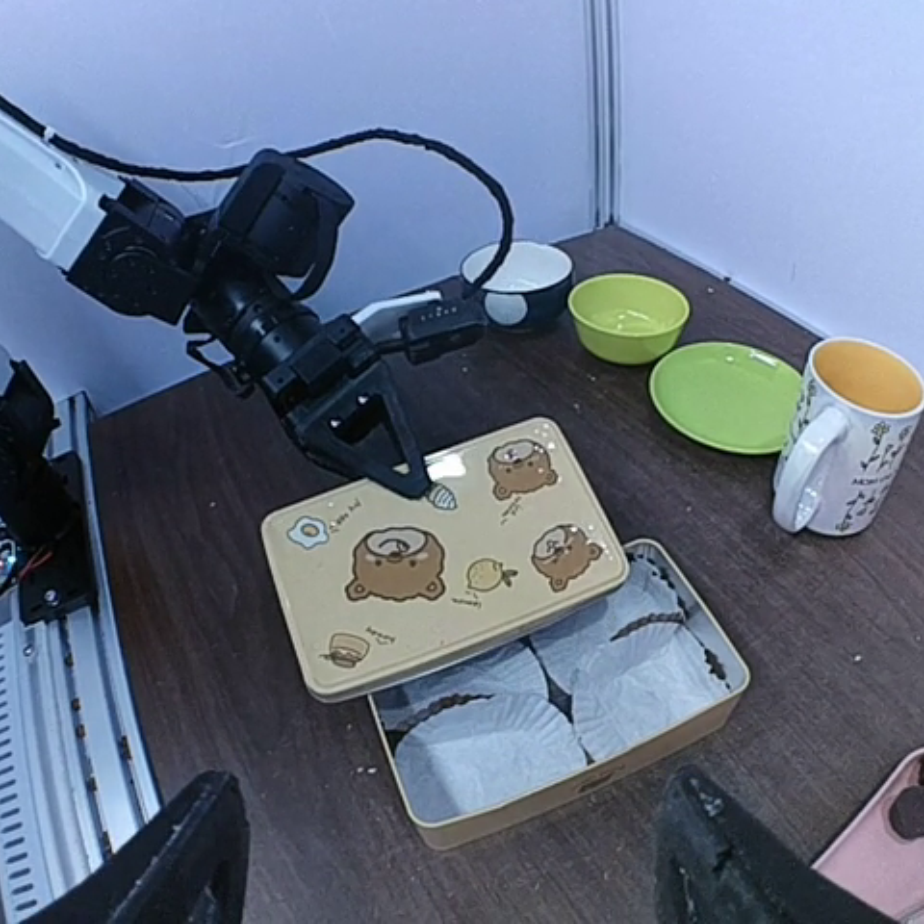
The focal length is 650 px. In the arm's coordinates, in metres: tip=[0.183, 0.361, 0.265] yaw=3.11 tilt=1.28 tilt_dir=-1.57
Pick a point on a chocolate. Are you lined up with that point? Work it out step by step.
Chocolate: at (917, 813)
Going straight down, the gripper lands: below the picture
Gap right in the picture: about 0.231 m
Gap up in the picture: about 0.029 m
Picture right, in the arm's axes = (cos(yaw), sin(yaw)) = (cos(3.11), sin(3.11)) = (-1.000, 0.032)
Picture up, in the arm's axes = (-sin(yaw), cos(yaw)) = (-0.032, -1.000)
Move = gap right * picture right + gap up * picture up = 0.231 * (-1.000, 0.032) + 0.029 * (-0.032, -1.000) = (-0.232, -0.022) m
New position = tip + move = (0.183, 0.361) + (-0.232, -0.022) = (-0.049, 0.339) m
Distance to move = sqrt((-0.232)^2 + (-0.022)^2) = 0.233 m
Lined up (within 0.02 m)? 0.233 >= 0.02, so no
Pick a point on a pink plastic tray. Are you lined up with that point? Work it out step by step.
Pink plastic tray: at (892, 874)
Going straight down, the gripper lands: below the picture
Gap right in the picture: about 0.214 m
Gap up in the picture: about 0.002 m
Picture right, in the arm's axes = (cos(yaw), sin(yaw)) = (cos(3.11), sin(3.11)) = (-1.000, 0.032)
Picture up, in the arm's axes = (-sin(yaw), cos(yaw)) = (-0.032, -1.000)
Move = gap right * picture right + gap up * picture up = 0.214 * (-1.000, 0.032) + 0.002 * (-0.032, -1.000) = (-0.214, 0.005) m
New position = tip + move = (0.183, 0.361) + (-0.214, 0.005) = (-0.031, 0.366) m
Distance to move = sqrt((-0.214)^2 + 0.005^2) = 0.214 m
Lined up (within 0.02 m)? 0.214 >= 0.02, so no
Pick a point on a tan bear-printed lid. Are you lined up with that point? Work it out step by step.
Tan bear-printed lid: at (399, 588)
Going straight down, the gripper lands: below the picture
Gap right in the picture: about -0.040 m
Gap up in the picture: about 0.174 m
Picture right, in the arm's axes = (cos(yaw), sin(yaw)) = (cos(3.11), sin(3.11)) = (-1.000, 0.032)
Picture up, in the arm's axes = (-sin(yaw), cos(yaw)) = (-0.032, -1.000)
Move = gap right * picture right + gap up * picture up = -0.040 * (-1.000, 0.032) + 0.174 * (-0.032, -1.000) = (0.034, -0.175) m
New position = tip + move = (0.183, 0.361) + (0.034, -0.175) = (0.217, 0.186) m
Distance to move = sqrt(0.034^2 + (-0.175)^2) = 0.178 m
Lined up (within 0.02 m)? 0.178 >= 0.02, so no
